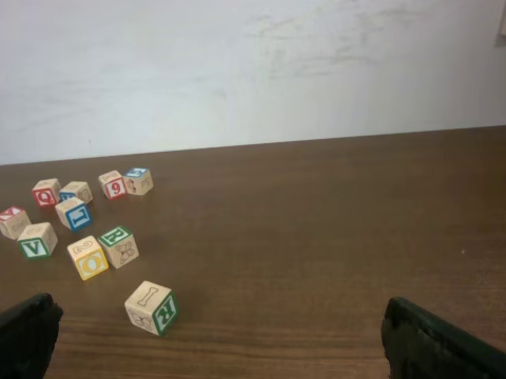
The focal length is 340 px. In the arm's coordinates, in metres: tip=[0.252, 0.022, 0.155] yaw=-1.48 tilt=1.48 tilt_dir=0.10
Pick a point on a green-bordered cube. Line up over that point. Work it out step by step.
Green-bordered cube: at (152, 306)
Where the gripper would land: below the picture
Gap right in the picture ≈ -0.075 m
Gap up in the picture ≈ 0.131 m
Picture right, in the arm's axes = (cos(yaw), sin(yaw)) = (cos(-1.48), sin(-1.48)) = (0.091, -0.996)
Picture up, in the arm's axes = (-sin(yaw), cos(yaw)) = (0.996, 0.091)
Move = gap right * picture right + gap up * picture up = -0.075 * (0.091, -0.996) + 0.131 * (0.996, 0.091) = (0.124, 0.087) m
New position = tip + move = (0.252, 0.022) + (0.124, 0.087) = (0.376, 0.109) m
Length of the move = sqrt(0.124^2 + 0.087^2) = 0.151 m
Lined up already (within 0.02 m)? 0.151 >= 0.02, so no
